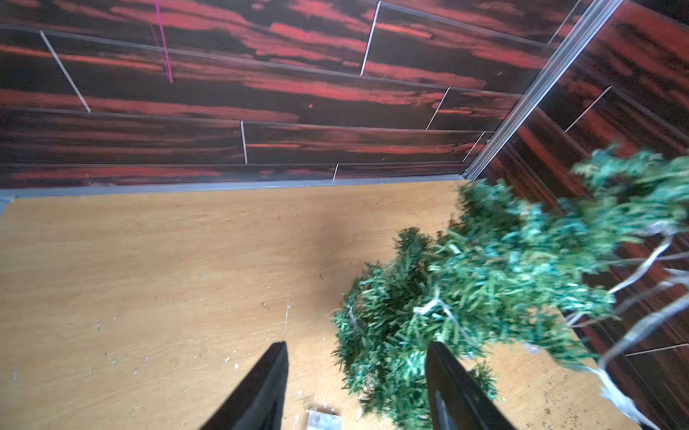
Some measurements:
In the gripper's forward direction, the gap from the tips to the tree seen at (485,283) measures 72mm.
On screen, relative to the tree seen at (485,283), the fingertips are lower.
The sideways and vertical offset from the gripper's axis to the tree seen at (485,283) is 94mm right and 29mm down.
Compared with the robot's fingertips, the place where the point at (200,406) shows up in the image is lower.
